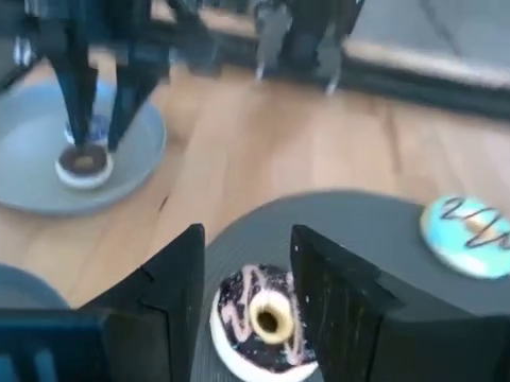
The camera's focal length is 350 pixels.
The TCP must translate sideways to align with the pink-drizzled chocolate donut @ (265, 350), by 2.3 centimetres right.
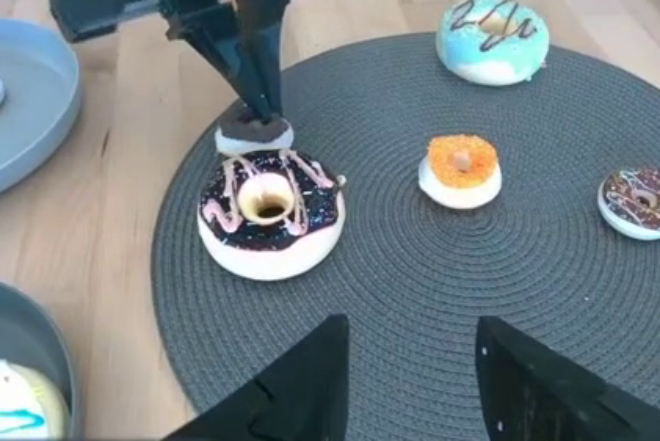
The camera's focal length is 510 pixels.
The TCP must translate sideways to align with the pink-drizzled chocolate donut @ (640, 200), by 14.6 centimetres right.
